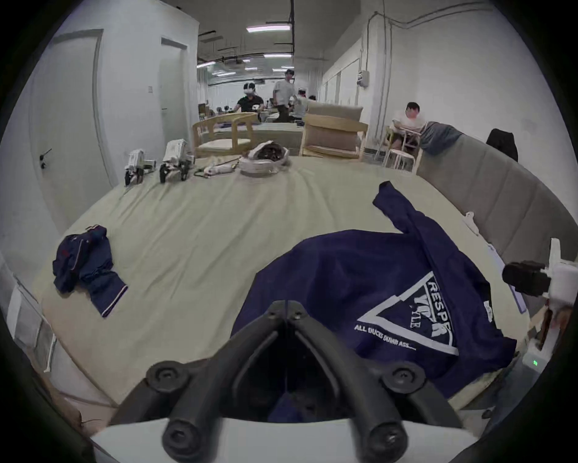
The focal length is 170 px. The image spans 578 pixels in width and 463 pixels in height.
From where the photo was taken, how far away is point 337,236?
1.170 ft

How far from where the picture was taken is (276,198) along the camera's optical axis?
536mm

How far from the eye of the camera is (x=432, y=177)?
30.94 inches

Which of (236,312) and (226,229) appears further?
(226,229)

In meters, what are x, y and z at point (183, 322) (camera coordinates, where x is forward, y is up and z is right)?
(0.229, -0.150, -0.174)

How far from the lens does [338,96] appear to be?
4.603 meters

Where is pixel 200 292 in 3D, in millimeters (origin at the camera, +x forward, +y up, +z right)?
(275, -111, -159)

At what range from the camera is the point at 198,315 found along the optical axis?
0.242 meters

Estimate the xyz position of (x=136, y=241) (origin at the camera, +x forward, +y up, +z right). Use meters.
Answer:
(0.362, -0.027, -0.423)

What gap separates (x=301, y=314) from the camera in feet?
0.303

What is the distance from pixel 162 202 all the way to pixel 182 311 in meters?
0.463

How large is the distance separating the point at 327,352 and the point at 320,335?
0.038 feet

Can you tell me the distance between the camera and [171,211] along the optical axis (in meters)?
0.471

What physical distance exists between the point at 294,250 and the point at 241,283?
0.116m

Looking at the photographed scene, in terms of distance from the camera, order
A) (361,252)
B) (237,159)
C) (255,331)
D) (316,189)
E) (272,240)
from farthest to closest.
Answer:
(237,159), (316,189), (272,240), (361,252), (255,331)

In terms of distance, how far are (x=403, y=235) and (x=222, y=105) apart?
7762 millimetres

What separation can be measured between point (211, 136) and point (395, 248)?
6.171 ft

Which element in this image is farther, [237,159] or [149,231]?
[237,159]

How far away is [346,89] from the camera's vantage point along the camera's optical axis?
3.827 meters

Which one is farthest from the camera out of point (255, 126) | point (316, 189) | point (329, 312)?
point (255, 126)

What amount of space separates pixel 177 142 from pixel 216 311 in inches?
31.01

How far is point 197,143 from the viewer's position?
1.386 metres

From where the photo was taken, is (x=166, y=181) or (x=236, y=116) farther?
(x=236, y=116)
